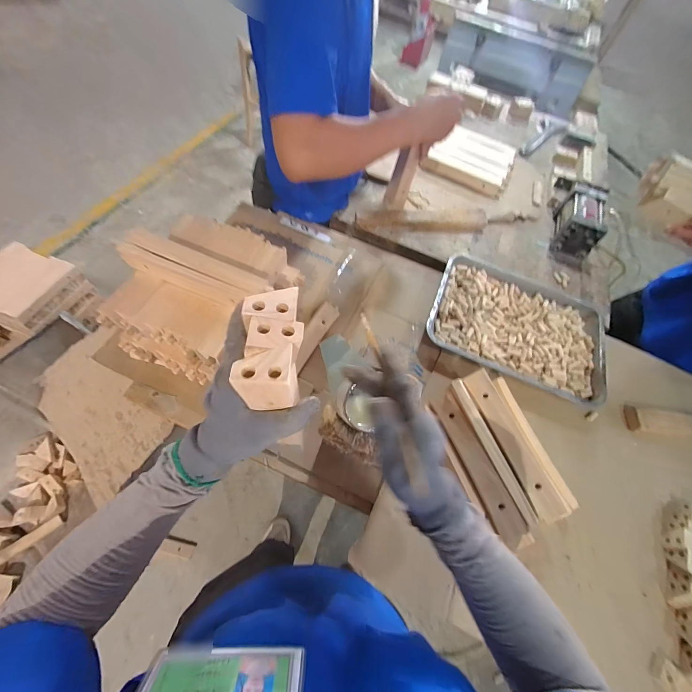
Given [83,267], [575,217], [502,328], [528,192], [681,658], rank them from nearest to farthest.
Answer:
1. [681,658]
2. [502,328]
3. [575,217]
4. [528,192]
5. [83,267]

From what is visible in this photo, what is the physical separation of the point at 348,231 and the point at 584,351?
2.138 feet

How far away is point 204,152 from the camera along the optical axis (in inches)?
89.56

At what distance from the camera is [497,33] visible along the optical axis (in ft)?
5.684

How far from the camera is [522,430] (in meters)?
0.551

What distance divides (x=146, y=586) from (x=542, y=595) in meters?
1.220

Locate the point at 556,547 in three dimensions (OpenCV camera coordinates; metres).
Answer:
(0.358, 0.344, 0.542)

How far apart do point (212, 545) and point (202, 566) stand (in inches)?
2.51

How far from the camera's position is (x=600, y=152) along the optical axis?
1.197m

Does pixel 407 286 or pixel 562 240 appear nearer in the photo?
pixel 407 286

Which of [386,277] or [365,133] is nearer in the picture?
[365,133]

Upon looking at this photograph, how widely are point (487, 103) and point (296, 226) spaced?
3.421ft

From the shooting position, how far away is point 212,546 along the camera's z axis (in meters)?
1.117

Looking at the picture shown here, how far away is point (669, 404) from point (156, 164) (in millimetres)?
2823

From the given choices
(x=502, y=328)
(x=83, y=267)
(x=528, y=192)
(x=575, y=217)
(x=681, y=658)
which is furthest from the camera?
(x=83, y=267)

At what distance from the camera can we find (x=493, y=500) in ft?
1.697

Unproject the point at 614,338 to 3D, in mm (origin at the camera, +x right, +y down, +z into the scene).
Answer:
(853, -23, 1009)

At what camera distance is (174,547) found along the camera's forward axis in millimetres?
1079

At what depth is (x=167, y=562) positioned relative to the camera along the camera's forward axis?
1053 mm

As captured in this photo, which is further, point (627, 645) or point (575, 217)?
point (575, 217)

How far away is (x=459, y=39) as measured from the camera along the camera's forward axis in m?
1.891

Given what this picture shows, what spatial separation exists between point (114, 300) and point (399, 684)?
23.72 inches

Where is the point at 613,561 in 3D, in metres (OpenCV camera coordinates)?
(0.459, 0.369, 0.546)
